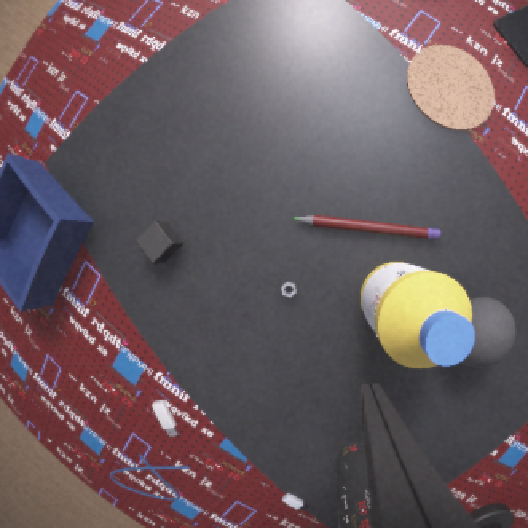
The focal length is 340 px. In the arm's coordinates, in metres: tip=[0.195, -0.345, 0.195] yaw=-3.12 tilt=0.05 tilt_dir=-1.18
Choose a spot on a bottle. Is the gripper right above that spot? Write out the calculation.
Bottle: at (418, 315)
Spot straight below the gripper: (341, 305)
Offset right in the image ≈ 0.038 m
Offset up in the image ≈ 0.018 m, after correcting for the viewing angle (in raw pixels, the point is below the landing spot)
Image right, in the arm's axes = (cos(yaw), sin(yaw)) = (cos(-3.12), sin(-3.12)) = (-1.000, -0.022)
Image up, in the arm's axes = (-sin(yaw), cos(yaw)) = (0.022, -1.000)
Move = offset right · image right + offset up · image up = 0.038 · (-1.000, -0.022) + 0.018 · (0.022, -1.000) = (-0.038, -0.019) m
New position = tip + move = (0.195, -0.345) + (-0.038, -0.019) = (0.157, -0.364) m
Length of the move = √((-0.038)² + (-0.019)²) = 0.042 m
Lined up (within 0.02 m)? 0.042 ≥ 0.02, so no
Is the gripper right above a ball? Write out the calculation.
Ball: at (490, 332)
Spot straight below the gripper: (341, 305)
Offset right in the image ≈ 0.122 m
Offset up in the image ≈ -0.015 m
Image right, in the arm's axes = (cos(yaw), sin(yaw)) = (cos(-3.12), sin(-3.12)) = (-1.000, -0.022)
Image up, in the arm's axes = (-sin(yaw), cos(yaw)) = (0.022, -1.000)
Move = offset right · image right + offset up · image up = 0.122 · (-1.000, -0.022) + (-0.015) · (0.022, -1.000) = (-0.122, 0.012) m
New position = tip + move = (0.195, -0.345) + (-0.122, 0.012) = (0.073, -0.333) m
Length of the move = √((-0.122)² + 0.012²) = 0.123 m
Lined up (within 0.02 m)? 0.123 ≥ 0.02, so no
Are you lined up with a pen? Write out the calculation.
Pen: at (370, 227)
Spot straight below the gripper: (341, 305)
Offset right in the image ≈ 0.026 m
Offset up in the image ≈ 0.073 m
Image right, in the arm's axes = (cos(yaw), sin(yaw)) = (cos(-3.12), sin(-3.12)) = (-1.000, -0.022)
Image up, in the arm's axes = (-sin(yaw), cos(yaw)) = (0.022, -1.000)
Move = offset right · image right + offset up · image up = 0.026 · (-1.000, -0.022) + 0.073 · (0.022, -1.000) = (-0.024, -0.074) m
New position = tip + move = (0.195, -0.345) + (-0.024, -0.074) = (0.171, -0.419) m
Length of the move = √((-0.024)² + (-0.074)²) = 0.078 m
Lined up (within 0.02 m)? 0.078 ≥ 0.02, so no
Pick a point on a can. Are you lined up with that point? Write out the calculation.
Can: at (353, 504)
Spot straight below the gripper: (341, 305)
Offset right in the image ≈ 0.009 m
Offset up in the image ≈ -0.157 m
Image right, in the arm's axes = (cos(yaw), sin(yaw)) = (cos(-3.12), sin(-3.12)) = (-1.000, -0.022)
Image up, in the arm's axes = (-sin(yaw), cos(yaw)) = (0.022, -1.000)
Move = offset right · image right + offset up · image up = 0.009 · (-1.000, -0.022) + (-0.157) · (0.022, -1.000) = (-0.012, 0.157) m
New position = tip + move = (0.195, -0.345) + (-0.012, 0.157) = (0.183, -0.188) m
Length of the move = √((-0.012)² + 0.157²) = 0.157 m
Lined up (within 0.02 m)? 0.157 ≥ 0.02, so no
